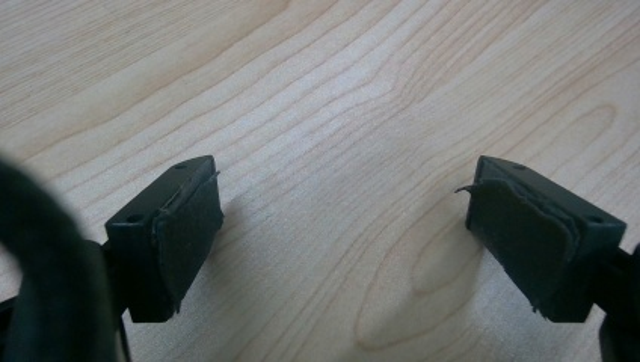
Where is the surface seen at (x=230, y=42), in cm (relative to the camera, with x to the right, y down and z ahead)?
(-3.7, -5.7, 13.5)

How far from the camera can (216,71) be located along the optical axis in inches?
5.05

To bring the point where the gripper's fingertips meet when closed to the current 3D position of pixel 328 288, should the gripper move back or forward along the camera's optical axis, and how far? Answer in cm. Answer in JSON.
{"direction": "back", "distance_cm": 1.8}

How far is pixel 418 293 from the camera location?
0.308ft

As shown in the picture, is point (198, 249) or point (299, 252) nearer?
point (198, 249)

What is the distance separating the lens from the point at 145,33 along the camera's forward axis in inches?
5.37

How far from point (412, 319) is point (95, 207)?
0.335 feet

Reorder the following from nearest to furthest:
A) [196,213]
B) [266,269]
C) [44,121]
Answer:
[196,213]
[266,269]
[44,121]

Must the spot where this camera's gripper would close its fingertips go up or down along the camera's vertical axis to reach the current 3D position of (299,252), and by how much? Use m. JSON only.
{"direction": "down", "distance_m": 0.019}

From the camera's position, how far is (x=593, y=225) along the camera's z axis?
57mm

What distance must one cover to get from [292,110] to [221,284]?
2.53 inches

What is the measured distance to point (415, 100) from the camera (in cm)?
12.4

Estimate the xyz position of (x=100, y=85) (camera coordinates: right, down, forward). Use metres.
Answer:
(-0.084, -0.037, 0.124)

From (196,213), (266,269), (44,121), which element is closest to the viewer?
(196,213)

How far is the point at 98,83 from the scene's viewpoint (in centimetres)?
12.5

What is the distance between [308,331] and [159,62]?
0.377 feet

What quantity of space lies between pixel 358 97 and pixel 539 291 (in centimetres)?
8.5

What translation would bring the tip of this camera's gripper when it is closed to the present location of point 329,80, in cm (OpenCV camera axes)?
(-0.6, -4.1, 1.6)

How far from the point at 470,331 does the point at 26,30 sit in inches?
7.88

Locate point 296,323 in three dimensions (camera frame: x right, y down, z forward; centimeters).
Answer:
(-0.6, 3.9, 9.0)

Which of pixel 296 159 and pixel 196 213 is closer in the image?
pixel 196 213

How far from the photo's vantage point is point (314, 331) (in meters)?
0.089

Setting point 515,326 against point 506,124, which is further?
point 506,124

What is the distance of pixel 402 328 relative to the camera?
0.294 feet

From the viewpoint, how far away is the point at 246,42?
0.135m

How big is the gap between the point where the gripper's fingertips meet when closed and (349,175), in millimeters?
4

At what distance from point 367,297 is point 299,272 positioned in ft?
0.068
